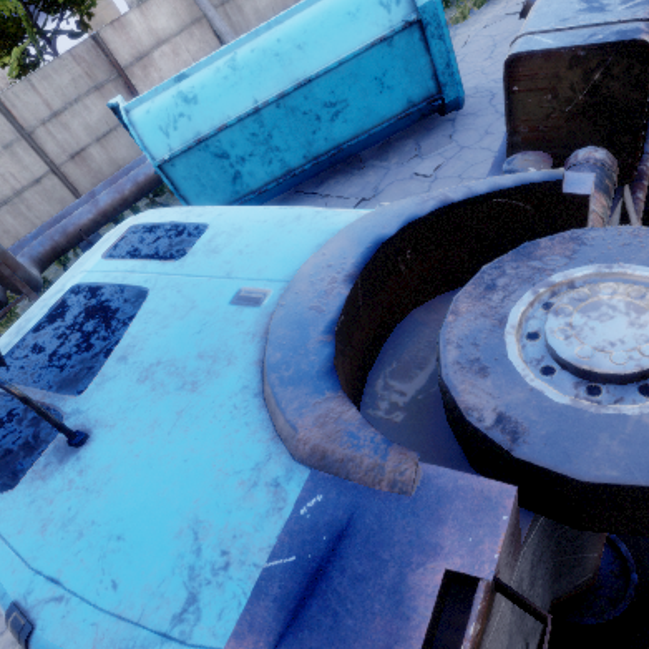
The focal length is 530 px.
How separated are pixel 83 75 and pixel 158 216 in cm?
1351

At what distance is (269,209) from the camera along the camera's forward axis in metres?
3.08

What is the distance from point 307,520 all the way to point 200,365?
0.93 m

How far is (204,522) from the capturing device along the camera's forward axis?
1.72 m

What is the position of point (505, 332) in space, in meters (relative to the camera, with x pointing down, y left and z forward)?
(0.04, -0.70, 2.00)

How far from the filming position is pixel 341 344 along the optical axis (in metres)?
2.27

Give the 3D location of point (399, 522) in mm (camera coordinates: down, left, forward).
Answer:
(590, -224, 1510)

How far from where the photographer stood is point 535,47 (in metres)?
3.16

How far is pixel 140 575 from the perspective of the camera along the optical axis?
166 cm

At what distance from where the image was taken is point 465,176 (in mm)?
8829

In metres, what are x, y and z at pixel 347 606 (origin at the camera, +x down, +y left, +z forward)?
(0.78, -0.07, 1.38)

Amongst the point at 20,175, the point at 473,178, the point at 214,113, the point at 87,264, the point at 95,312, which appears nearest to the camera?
the point at 87,264

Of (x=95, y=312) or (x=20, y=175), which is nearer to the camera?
(x=95, y=312)

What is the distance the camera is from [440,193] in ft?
8.35

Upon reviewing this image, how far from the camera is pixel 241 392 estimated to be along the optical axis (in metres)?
2.10

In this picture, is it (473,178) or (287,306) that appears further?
(473,178)

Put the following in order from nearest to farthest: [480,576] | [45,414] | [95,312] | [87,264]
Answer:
[480,576]
[45,414]
[87,264]
[95,312]

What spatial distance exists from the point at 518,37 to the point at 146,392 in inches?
118

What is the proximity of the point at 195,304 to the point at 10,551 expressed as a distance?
125 cm

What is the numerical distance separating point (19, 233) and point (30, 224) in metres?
0.37

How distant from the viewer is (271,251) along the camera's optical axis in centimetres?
274

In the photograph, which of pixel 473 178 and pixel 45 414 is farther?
pixel 473 178

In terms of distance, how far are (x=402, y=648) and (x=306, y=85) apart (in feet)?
31.7
